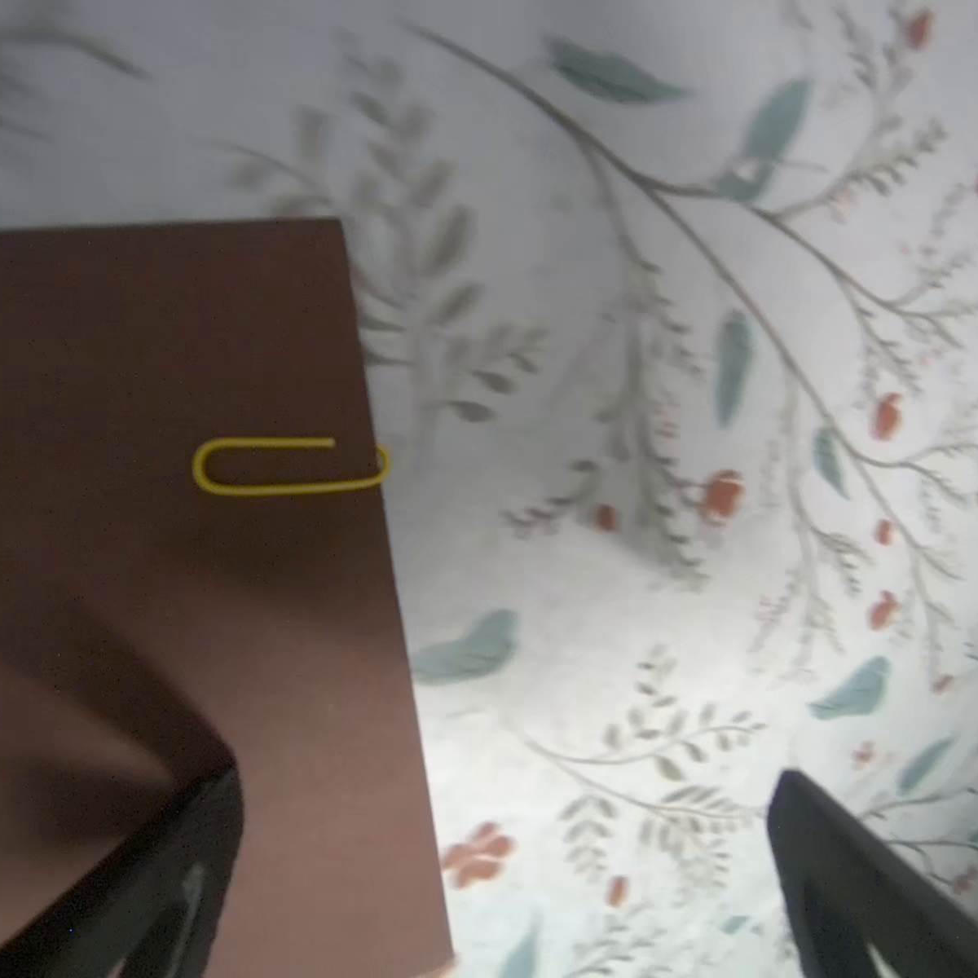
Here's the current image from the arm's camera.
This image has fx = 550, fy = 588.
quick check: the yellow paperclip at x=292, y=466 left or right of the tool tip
left
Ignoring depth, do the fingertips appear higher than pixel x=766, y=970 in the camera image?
yes
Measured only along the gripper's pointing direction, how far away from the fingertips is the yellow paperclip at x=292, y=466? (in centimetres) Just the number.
1.8
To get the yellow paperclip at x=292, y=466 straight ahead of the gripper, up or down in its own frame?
up
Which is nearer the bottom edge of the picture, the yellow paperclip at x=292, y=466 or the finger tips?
the finger tips
